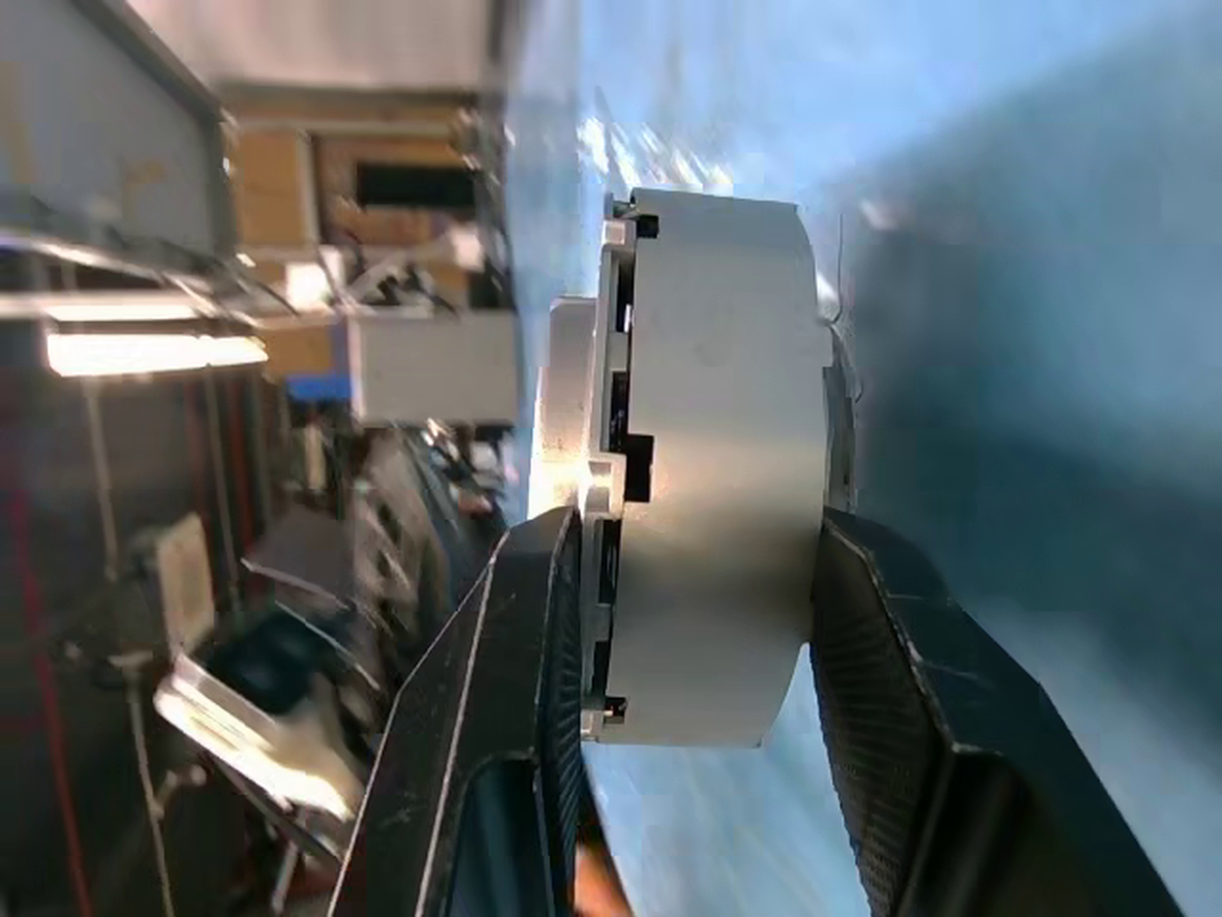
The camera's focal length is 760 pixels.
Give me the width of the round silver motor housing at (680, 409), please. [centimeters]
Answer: The width of the round silver motor housing at (680, 409) is 4 cm.
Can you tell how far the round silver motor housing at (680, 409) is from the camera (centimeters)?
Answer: In camera coordinates, the round silver motor housing at (680, 409) has a depth of 9 cm.
